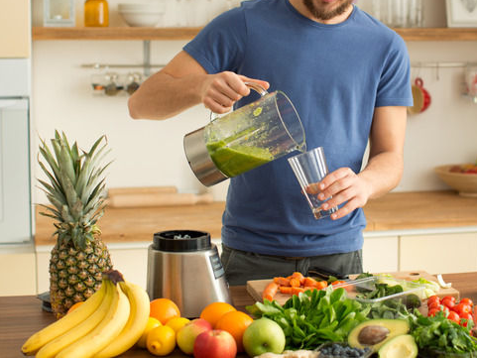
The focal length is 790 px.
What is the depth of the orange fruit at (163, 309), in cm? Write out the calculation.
Edge pixels: (149, 314), (180, 314)
True size ~ 6.3 cm
Apparent size = 180 - 149 = 31 px
Depth = focal length * true size / apparent size = 790 * 6.3 / 31 = 160.5 cm
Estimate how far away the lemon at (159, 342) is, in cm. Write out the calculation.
Edge pixels: (161, 325), (161, 356)
True size ~ 5.9 cm
Apparent size = 356 - 325 = 31 px
Depth = focal length * true size / apparent size = 790 * 5.9 / 31 = 150.4 cm
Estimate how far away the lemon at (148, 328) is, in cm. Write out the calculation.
Edge pixels: (157, 319), (137, 346)
True size ~ 6.6 cm
Apparent size = sqrt((157 - 137)**2 + (346 - 319)**2) = 34 px
Depth = focal length * true size / apparent size = 790 * 6.6 / 34 = 153.4 cm
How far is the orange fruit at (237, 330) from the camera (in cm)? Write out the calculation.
Edge pixels: (216, 322), (243, 350)
True size ~ 7.6 cm
Apparent size = sqrt((243 - 216)**2 + (350 - 322)**2) = 39 px
Depth = focal length * true size / apparent size = 790 * 7.6 / 39 = 153.9 cm
